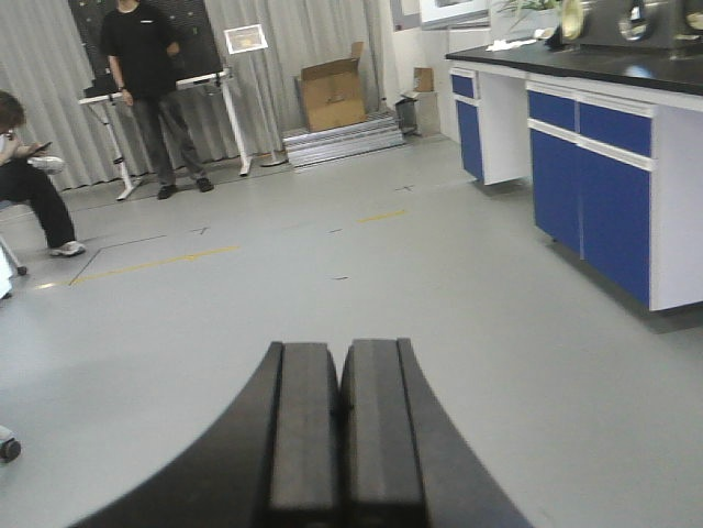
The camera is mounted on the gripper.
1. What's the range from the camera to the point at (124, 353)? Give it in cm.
210.9 cm
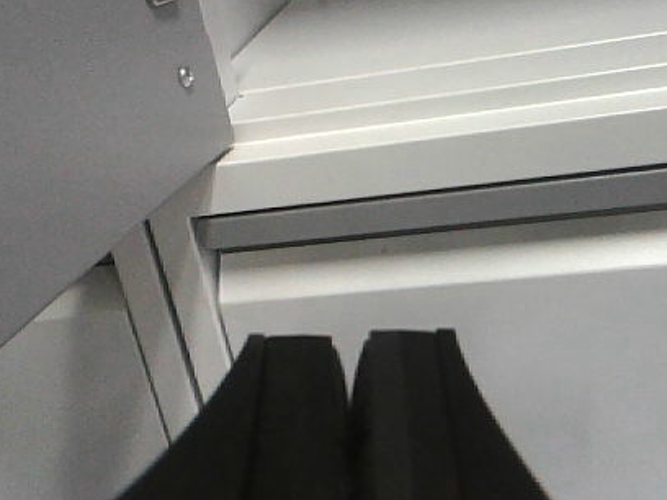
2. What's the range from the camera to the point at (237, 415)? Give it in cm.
9.5 cm
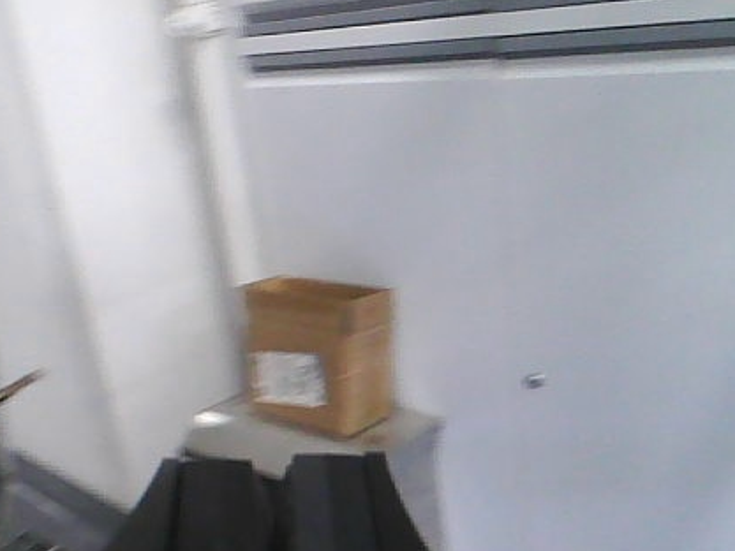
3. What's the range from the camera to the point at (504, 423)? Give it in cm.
121.5 cm
